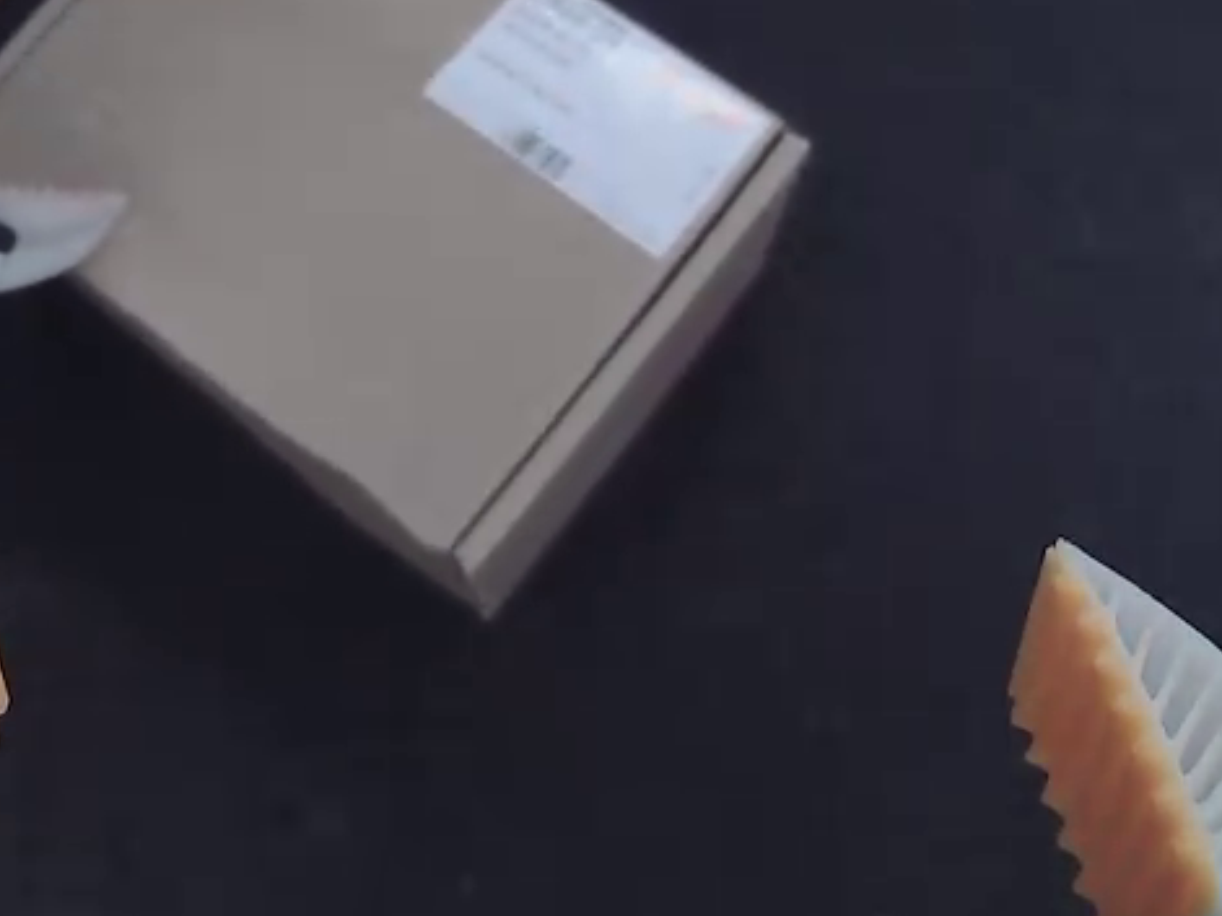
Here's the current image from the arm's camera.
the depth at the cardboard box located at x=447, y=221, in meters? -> approx. 0.314 meters
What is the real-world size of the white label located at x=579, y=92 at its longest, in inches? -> approx. 2.7 inches
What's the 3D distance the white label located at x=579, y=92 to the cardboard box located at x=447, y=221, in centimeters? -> approx. 4.4 centimeters
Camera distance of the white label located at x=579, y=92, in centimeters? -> approx. 32.2 centimeters
